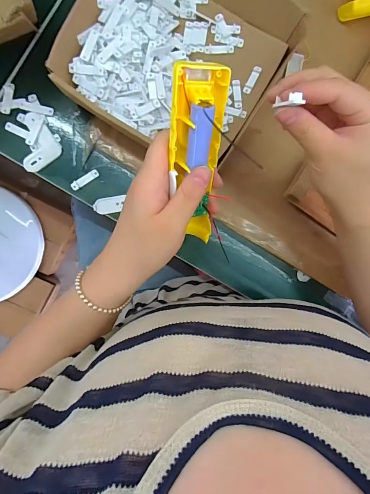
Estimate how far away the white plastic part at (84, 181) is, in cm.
41.0
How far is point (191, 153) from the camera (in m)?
0.262
